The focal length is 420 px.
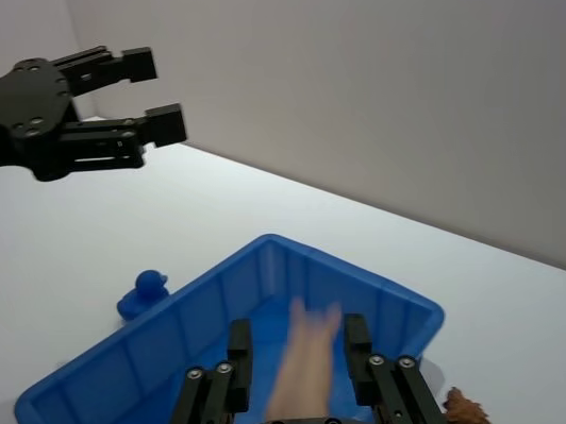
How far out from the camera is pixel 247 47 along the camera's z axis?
1.975 ft

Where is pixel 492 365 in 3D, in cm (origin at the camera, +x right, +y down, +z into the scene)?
(17.8, 13.1, 34.9)

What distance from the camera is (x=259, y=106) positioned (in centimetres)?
63.6

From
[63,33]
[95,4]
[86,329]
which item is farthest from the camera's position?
[63,33]

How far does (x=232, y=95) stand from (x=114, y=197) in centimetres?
23.8

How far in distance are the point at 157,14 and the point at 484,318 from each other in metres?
0.647

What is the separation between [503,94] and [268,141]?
1.105 feet

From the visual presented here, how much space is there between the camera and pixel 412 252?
0.486 meters

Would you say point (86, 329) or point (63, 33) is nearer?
point (86, 329)

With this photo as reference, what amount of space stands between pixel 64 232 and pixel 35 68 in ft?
1.188

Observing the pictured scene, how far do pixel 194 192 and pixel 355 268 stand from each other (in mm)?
344

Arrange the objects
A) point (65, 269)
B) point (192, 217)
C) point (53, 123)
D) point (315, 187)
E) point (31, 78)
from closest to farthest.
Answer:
point (53, 123), point (31, 78), point (65, 269), point (192, 217), point (315, 187)

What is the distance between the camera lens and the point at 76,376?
0.273 meters

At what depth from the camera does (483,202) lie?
48.4cm

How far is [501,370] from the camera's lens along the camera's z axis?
34.4cm

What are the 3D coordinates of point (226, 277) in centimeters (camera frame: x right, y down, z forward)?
(-4.9, 5.8, 36.4)

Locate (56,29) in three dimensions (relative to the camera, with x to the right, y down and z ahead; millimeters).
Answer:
(-442, -358, 828)

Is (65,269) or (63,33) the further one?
(63,33)

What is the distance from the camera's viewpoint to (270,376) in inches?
13.51

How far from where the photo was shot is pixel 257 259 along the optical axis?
391 millimetres

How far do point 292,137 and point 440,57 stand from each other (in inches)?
9.38

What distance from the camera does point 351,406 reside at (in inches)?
12.46

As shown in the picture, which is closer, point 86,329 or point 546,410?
point 546,410
